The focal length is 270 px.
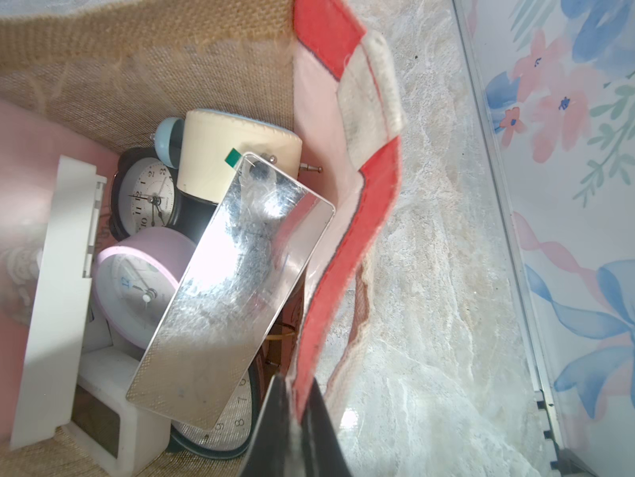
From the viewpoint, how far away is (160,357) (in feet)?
0.536

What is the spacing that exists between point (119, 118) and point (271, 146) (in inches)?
4.93

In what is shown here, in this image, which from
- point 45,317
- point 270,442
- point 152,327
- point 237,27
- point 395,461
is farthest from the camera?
point 395,461

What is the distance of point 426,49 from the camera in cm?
40.1

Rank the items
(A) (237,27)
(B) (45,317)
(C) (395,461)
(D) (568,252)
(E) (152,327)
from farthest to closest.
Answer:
(D) (568,252) > (C) (395,461) > (E) (152,327) > (B) (45,317) > (A) (237,27)

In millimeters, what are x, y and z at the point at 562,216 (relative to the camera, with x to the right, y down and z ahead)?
(288, -24, 330)

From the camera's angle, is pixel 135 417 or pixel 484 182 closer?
pixel 135 417

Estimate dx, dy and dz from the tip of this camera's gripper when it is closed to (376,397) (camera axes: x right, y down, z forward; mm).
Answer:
(71, 119, 216)

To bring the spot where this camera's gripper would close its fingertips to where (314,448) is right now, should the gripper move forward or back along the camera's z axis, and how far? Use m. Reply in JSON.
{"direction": "back", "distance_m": 0.031}

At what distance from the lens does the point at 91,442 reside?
0.168 m

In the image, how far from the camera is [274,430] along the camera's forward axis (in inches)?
2.69

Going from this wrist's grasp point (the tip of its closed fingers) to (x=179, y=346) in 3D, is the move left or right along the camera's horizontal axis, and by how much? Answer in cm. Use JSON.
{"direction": "left", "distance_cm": 8.3}

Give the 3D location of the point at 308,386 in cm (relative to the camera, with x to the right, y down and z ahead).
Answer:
(-0.3, 4.0, 7.7)

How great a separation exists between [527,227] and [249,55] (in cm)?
40.9

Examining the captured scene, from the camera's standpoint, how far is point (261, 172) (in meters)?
0.157

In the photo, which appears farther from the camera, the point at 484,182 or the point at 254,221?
the point at 484,182

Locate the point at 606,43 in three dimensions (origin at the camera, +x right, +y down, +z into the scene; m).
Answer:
(0.273, -0.172, 0.267)

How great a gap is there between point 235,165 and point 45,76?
0.113 metres

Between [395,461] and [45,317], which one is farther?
[395,461]

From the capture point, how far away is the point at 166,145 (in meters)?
0.187

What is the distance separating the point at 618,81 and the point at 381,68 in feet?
1.016

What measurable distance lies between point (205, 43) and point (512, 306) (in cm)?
40.2

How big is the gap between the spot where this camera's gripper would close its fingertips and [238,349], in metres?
0.095

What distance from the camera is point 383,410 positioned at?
309mm

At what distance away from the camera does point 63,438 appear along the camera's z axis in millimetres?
164

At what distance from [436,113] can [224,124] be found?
1.070 feet

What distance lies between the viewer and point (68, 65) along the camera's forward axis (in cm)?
13.7
